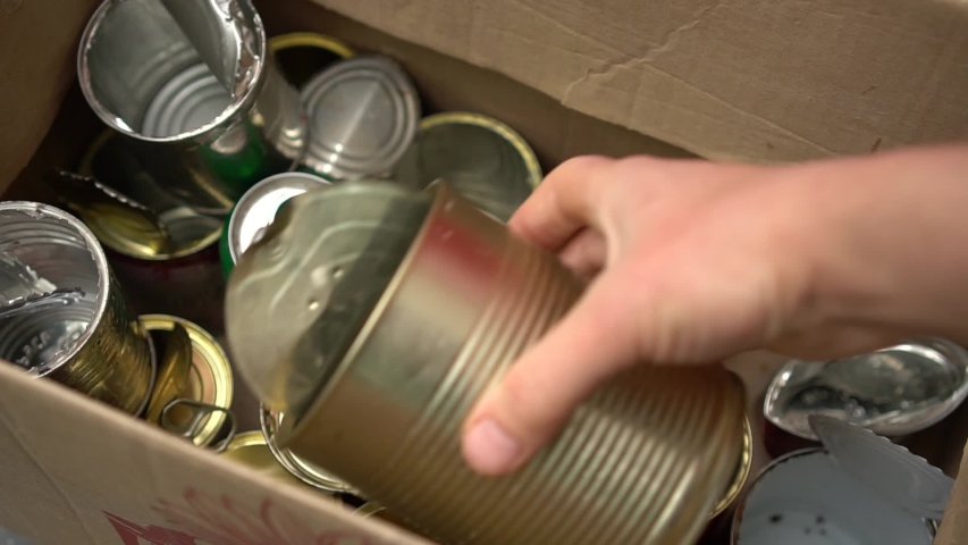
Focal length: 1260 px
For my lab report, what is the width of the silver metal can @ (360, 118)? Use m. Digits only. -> 0.063
